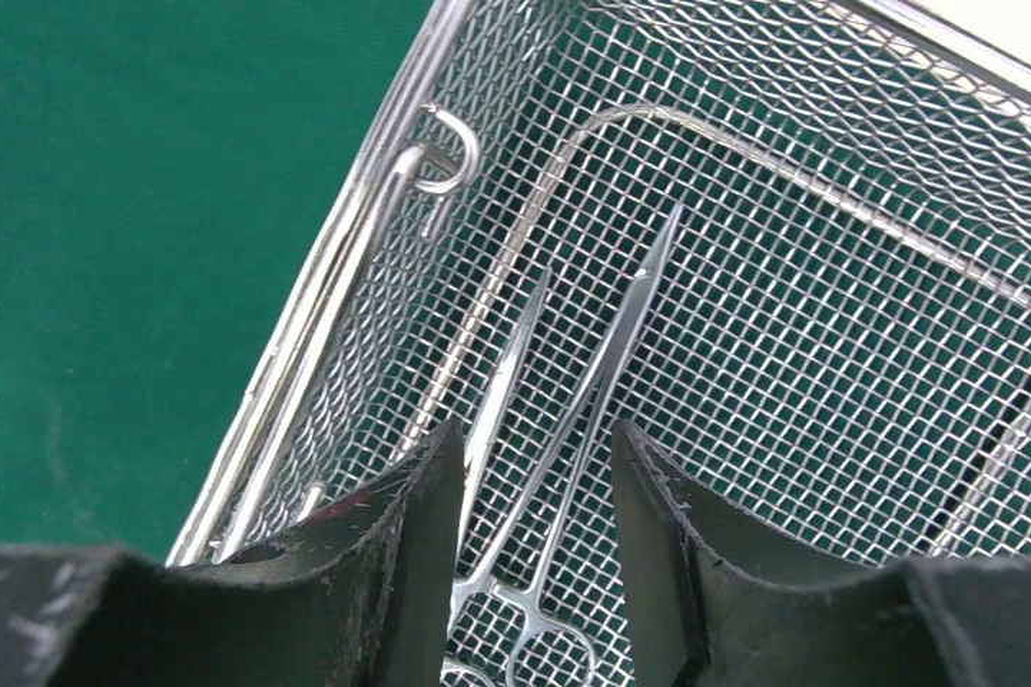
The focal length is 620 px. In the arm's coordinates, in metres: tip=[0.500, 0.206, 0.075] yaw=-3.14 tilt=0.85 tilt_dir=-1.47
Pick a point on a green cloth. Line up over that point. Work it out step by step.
Green cloth: pixel (159, 120)
Spot straight below the gripper: (555, 410)
Error right in the image ~ -0.132 m
Error up in the image ~ 0.093 m
Image right, in the arm's axes = (cos(yaw), sin(yaw)) = (cos(-3.14), sin(-3.14)) = (-1.000, -0.002)
Image up, in the arm's axes = (-sin(yaw), cos(yaw)) = (0.002, -1.000)
Move = error right * image right + error up * image up = -0.132 * (-1.000, -0.002) + 0.093 * (0.002, -1.000) = (0.132, -0.093) m
Target = tip + move = (0.500, 0.206) + (0.132, -0.093) = (0.632, 0.113) m
Distance to move = sqrt(0.132**2 + (-0.093)**2) = 0.161 m
Already lined up (within 0.02 m)? 0.161 >= 0.02, so no
